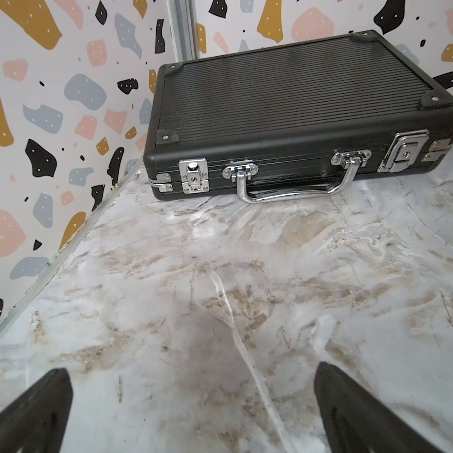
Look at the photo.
The real-world width of the briefcase is close to 11 inches.
Seen from the camera, the briefcase lies at a depth of 10 inches.
